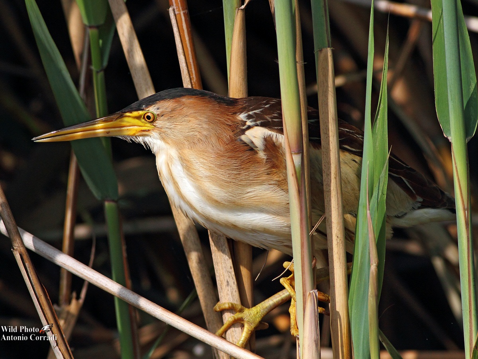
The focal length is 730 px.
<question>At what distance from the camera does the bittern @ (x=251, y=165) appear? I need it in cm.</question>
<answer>~39.4 cm.</answer>
